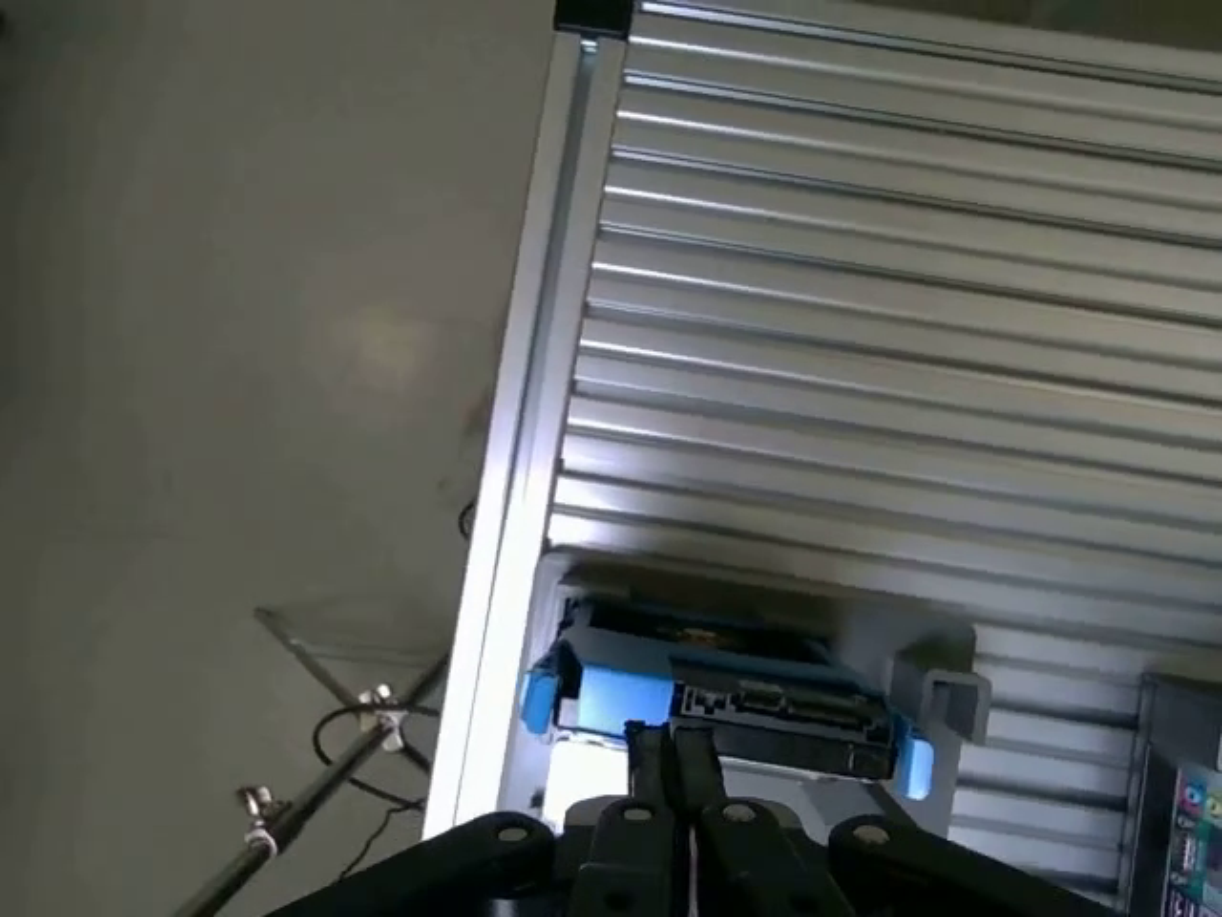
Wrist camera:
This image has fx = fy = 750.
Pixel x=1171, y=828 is 24 millimetres above the work surface.
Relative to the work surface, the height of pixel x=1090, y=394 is 0 millimetres.
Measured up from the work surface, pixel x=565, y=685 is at 157 millimetres.
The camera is 374 millimetres above the work surface.
